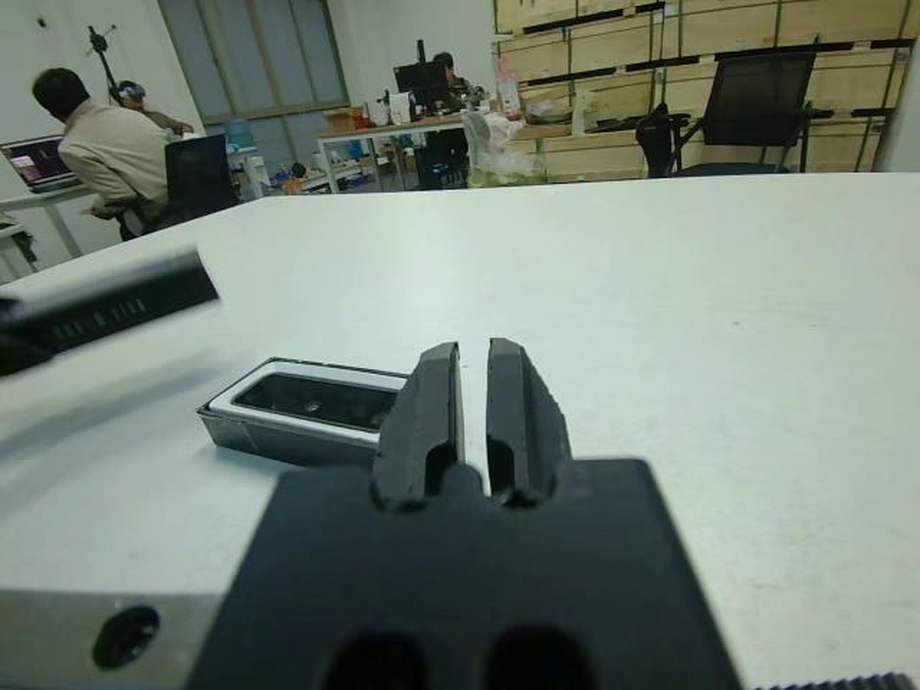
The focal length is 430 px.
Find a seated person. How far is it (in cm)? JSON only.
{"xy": [104, 145], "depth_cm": 166.7}
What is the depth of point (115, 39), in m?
2.992
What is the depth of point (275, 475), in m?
0.180
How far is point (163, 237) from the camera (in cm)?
64.4
